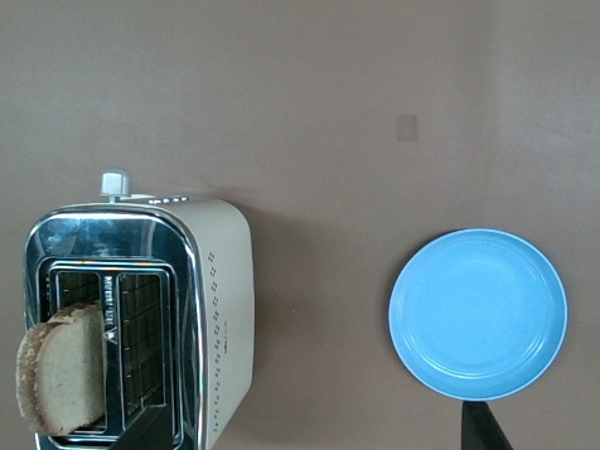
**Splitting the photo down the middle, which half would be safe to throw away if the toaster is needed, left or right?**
Right.

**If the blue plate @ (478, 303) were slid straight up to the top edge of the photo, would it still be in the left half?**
No.

